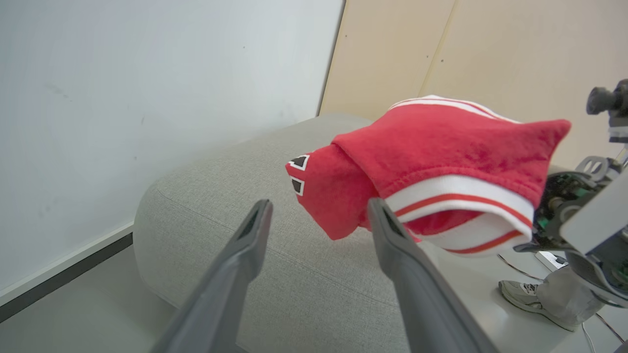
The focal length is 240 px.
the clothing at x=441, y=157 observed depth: 14.2 centimetres
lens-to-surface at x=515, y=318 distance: 78.2 centimetres
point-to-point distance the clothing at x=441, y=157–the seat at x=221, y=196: 35.9 centimetres
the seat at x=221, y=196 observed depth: 41.1 centimetres
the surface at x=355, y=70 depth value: 146.8 centimetres
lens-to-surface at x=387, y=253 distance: 8.4 centimetres
